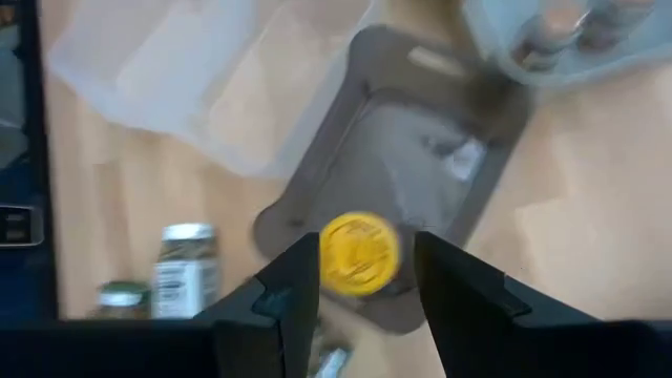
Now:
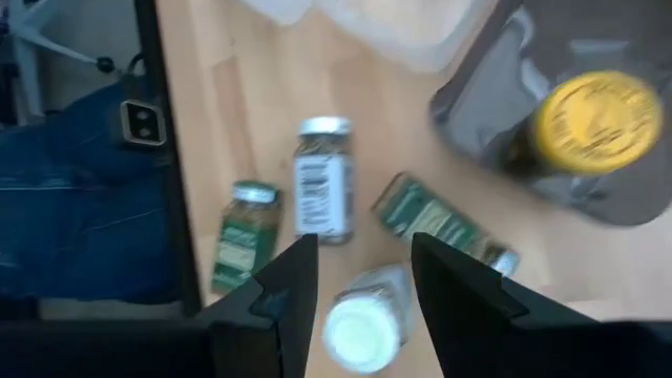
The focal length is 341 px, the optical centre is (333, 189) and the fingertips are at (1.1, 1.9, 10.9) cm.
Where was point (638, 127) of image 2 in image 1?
[383, 259]
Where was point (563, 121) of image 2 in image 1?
[331, 252]
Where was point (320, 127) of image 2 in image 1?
[180, 234]
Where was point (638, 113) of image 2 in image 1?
[382, 248]
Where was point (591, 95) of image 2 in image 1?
[350, 232]
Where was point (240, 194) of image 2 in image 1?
[106, 299]
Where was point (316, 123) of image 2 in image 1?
[176, 230]
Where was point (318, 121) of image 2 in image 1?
[179, 228]
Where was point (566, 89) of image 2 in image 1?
[334, 225]
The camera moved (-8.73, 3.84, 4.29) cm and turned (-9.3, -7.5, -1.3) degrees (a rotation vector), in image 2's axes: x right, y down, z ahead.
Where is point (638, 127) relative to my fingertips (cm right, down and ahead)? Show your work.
Match in image 1: (383, 259)
Lens distortion: small
Corrected for the turn = (383, 259) rotated by (9.3, 7.5, 1.3) degrees = (427, 205)
Parallax in x = 427 - 638 = -211 px
Pixels from centre = 427 - 333 = 94 px
Depth = (focal length * move right - pixels from centre * move ahead) / parallax = (341 * (-8.73) - 94 * 4.29) / (-211) = (-2976.93 - 403.26) / (-211) = -3380.19 / (-211) = 16.0 cm
Right of the camera: about 14.6 cm
Down from the camera: about -2.9 cm
From the fingertips = (right, down, depth) - fingertips = (14.6, -2.9, 16.0) - (1.1, 1.9, 10.9) = (13.5, -4.8, 5.1) cm
Would closing now pinch that exact spot? no
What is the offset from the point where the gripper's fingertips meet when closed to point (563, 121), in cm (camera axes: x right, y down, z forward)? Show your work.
Match in image 1: (331, 252)
Lens distortion: small
Corrected for the turn = (331, 252) rotated by (9.3, 7.5, 1.3) degrees = (375, 197)
Parallax in x = 375 - 563 = -188 px
Pixels from centre = 375 - 333 = 42 px
Depth = (focal length * move right - pixels from centre * move ahead) / parallax = (341 * (-8.73) - 42 * 4.29) / (-188) = (-2976.93 - 180.18) / (-188) = -3157.11 / (-188) = 16.8 cm
Right of the camera: about 11.5 cm
Down from the camera: about -3.4 cm
From the fingertips = (right, down, depth) - fingertips = (11.5, -3.4, 16.8) - (1.1, 1.9, 10.9) = (10.4, -5.3, 5.9) cm
Would closing now pinch that exact spot? no
